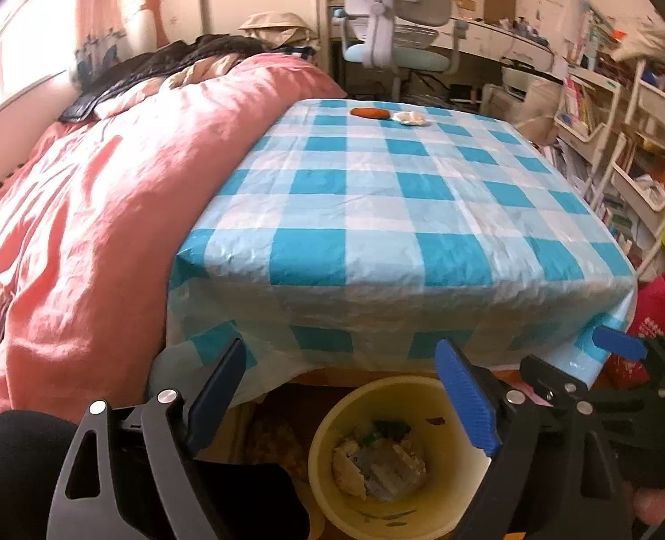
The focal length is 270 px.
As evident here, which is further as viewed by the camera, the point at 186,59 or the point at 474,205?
the point at 186,59

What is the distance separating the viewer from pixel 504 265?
0.619ft

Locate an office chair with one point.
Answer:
(395, 37)

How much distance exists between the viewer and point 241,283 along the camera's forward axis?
0.679 ft

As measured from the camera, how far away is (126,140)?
0.345 metres

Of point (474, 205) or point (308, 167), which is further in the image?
point (308, 167)

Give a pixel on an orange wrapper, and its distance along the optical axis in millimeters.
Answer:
(369, 112), 425 millimeters

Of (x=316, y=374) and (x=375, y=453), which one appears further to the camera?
(x=375, y=453)

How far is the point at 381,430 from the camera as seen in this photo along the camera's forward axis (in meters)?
0.433

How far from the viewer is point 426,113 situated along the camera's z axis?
0.471m

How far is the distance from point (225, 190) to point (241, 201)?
0.117 feet

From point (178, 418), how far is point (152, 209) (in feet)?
0.689

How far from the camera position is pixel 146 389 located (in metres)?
0.176

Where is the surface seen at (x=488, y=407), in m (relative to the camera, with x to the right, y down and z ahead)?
(0.046, 0.041, 0.064)

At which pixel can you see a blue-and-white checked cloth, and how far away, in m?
(386, 210), 0.239 m

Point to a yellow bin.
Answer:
(403, 518)

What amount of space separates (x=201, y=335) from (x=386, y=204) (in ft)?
0.689

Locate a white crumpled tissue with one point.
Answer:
[411,118]

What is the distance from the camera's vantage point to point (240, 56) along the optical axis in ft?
2.312

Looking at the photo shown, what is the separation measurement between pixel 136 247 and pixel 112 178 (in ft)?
0.441

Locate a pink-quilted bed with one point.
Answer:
[84,210]

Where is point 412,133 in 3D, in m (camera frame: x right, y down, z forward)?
(0.126, -0.219, 0.386)

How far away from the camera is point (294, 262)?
0.198 m
